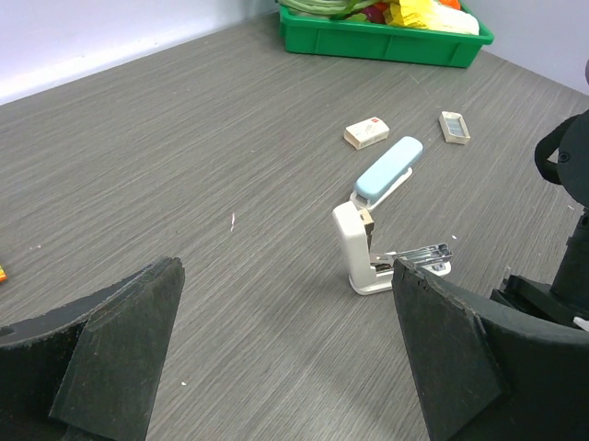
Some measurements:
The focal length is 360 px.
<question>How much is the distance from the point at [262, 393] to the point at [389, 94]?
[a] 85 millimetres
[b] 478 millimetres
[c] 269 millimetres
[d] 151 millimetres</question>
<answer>b</answer>
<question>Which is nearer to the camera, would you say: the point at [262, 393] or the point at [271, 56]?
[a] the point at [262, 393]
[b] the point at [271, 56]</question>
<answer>a</answer>
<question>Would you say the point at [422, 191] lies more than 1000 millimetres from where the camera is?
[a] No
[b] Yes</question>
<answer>a</answer>
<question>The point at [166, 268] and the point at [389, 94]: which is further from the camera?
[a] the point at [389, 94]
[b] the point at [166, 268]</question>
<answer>a</answer>
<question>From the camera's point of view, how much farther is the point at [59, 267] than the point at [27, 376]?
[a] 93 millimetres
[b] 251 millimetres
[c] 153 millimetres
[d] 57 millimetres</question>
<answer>b</answer>
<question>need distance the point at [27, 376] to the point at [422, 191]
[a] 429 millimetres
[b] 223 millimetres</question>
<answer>a</answer>
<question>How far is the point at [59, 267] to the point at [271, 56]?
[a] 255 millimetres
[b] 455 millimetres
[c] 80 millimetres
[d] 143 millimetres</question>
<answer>b</answer>
